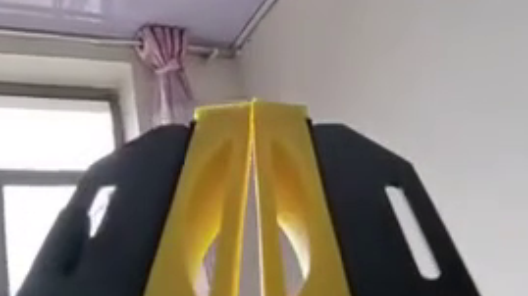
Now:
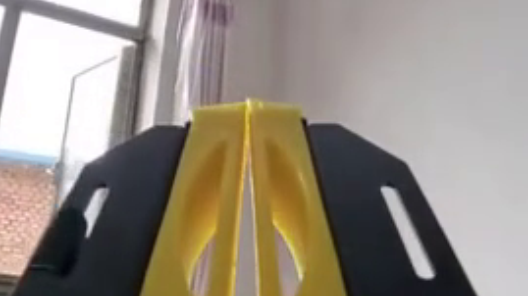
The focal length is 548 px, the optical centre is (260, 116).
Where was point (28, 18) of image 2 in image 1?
[11, 191]
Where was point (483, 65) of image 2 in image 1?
[451, 112]
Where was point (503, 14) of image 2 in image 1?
[454, 58]
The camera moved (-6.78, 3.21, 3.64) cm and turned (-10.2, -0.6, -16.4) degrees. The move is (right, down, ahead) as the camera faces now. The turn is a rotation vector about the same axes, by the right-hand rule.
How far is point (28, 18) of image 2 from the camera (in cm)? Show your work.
Same point in image 1: (11, 191)
Lens distortion: too large to triangulate
Estimated depth ≈ 253.0 cm
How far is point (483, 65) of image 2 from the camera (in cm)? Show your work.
Same point in image 1: (451, 112)
Lens distortion: too large to triangulate
Estimated depth ≈ 200.6 cm
